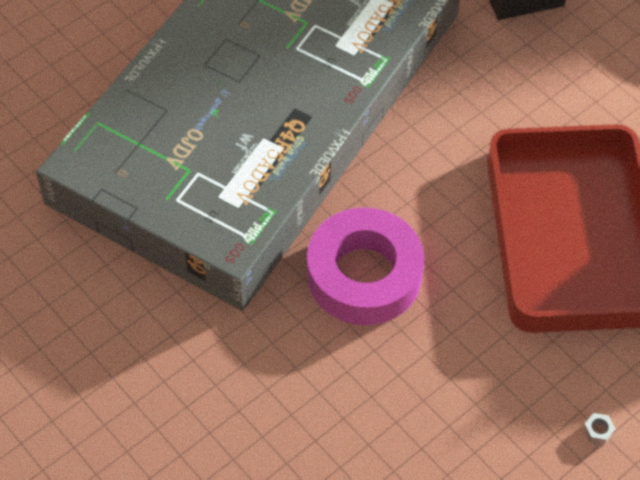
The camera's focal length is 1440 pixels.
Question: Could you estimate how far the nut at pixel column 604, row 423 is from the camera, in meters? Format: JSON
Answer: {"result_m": 0.711}

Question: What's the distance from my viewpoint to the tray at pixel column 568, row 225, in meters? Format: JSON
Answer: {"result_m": 0.773}

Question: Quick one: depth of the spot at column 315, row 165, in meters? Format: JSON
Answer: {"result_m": 0.756}

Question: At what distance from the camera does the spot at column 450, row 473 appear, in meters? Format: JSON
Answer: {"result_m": 0.700}

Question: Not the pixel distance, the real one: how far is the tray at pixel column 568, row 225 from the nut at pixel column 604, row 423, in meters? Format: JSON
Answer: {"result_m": 0.116}

